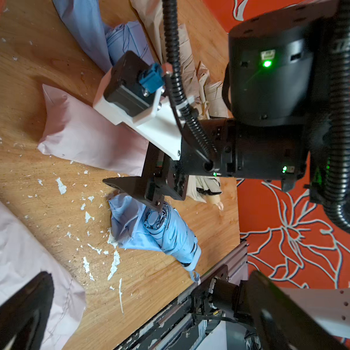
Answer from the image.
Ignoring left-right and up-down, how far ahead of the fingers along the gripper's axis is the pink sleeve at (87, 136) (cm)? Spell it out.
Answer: Fifteen centimetres
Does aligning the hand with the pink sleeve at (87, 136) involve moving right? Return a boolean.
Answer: False
